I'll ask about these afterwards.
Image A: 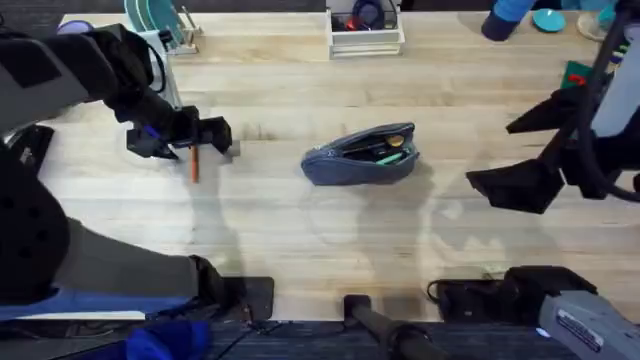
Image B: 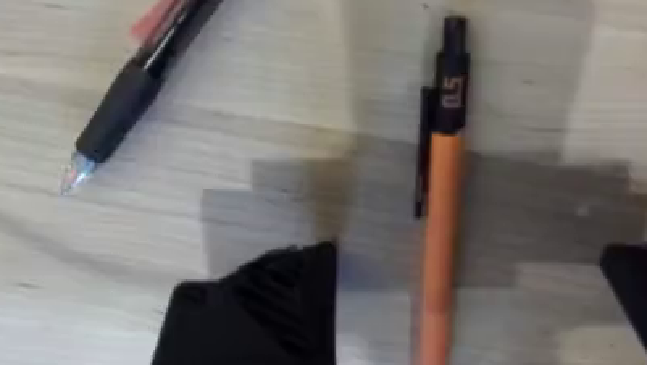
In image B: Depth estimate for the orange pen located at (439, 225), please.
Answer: 19.2 cm.
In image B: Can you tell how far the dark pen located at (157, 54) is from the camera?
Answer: 16.7 cm.
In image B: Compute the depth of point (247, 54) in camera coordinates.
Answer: 17.6 cm.
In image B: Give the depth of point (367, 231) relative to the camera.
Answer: 20.1 cm.
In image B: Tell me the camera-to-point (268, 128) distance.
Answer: 18.6 cm.
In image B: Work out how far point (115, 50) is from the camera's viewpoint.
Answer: 17.7 cm.
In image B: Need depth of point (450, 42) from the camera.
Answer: 16.7 cm.
